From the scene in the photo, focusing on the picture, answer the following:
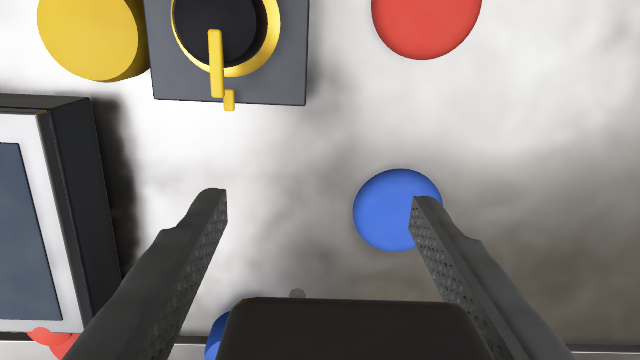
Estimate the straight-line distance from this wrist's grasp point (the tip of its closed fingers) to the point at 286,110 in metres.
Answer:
0.157

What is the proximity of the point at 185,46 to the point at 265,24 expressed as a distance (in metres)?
0.051

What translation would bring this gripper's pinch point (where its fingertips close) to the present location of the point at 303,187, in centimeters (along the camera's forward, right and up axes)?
(16.3, -1.4, 0.6)

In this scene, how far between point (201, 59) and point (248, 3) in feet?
0.146

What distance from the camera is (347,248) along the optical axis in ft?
1.166

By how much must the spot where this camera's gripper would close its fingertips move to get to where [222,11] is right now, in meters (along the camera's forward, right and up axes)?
(0.051, -0.056, 0.111)

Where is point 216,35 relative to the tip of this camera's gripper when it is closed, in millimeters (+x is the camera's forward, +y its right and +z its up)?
(53, -60, 98)

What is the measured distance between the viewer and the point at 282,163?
323mm

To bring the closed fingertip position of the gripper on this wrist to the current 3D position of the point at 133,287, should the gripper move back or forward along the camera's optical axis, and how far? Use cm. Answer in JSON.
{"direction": "back", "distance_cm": 7.0}

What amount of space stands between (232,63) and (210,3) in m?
0.035

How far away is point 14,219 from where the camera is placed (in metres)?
0.264

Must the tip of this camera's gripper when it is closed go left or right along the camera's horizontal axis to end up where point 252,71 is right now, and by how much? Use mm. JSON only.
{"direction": "left", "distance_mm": 47}

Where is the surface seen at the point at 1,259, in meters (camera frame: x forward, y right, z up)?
(0.276, -0.232, -0.058)

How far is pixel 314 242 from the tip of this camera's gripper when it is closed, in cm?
19.0

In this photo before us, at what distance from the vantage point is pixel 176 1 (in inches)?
8.65

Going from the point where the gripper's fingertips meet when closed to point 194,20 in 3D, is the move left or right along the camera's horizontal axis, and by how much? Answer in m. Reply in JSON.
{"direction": "left", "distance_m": 0.073}

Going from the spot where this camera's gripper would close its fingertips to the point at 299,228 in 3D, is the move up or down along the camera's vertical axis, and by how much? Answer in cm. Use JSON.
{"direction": "down", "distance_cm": 3.1}

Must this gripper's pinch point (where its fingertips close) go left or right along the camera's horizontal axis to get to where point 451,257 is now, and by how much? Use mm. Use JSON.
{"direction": "right", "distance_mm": 42}

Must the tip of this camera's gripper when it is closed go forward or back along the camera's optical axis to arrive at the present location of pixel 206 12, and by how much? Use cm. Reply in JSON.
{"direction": "forward", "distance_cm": 5.1}

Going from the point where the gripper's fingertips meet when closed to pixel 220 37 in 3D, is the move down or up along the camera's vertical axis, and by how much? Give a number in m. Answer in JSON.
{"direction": "up", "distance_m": 0.097}
